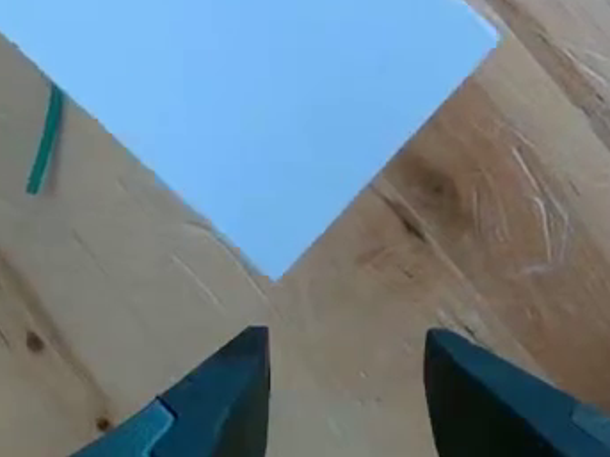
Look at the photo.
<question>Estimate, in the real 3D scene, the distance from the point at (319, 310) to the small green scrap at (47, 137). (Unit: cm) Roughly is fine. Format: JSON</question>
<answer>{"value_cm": 8}</answer>
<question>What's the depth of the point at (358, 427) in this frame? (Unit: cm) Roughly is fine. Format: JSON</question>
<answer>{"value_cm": 14}</answer>
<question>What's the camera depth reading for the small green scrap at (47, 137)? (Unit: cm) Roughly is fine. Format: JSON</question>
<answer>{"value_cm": 14}</answer>
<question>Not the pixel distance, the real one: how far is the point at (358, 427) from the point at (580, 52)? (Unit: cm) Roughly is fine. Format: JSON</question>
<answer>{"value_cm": 10}</answer>
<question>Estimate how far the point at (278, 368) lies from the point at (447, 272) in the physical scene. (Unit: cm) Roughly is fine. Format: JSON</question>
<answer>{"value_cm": 5}</answer>
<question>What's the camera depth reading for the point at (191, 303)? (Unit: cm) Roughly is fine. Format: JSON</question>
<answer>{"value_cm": 14}</answer>
